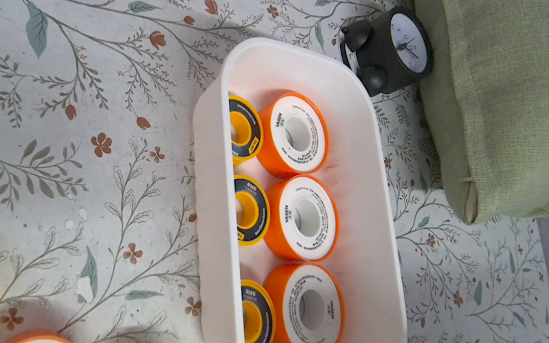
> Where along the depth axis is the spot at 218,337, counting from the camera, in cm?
22.1
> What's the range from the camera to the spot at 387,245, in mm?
321
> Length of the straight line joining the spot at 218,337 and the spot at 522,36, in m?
0.413
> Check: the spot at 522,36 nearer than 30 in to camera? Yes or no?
Yes
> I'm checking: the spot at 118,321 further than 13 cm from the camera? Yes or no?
Yes
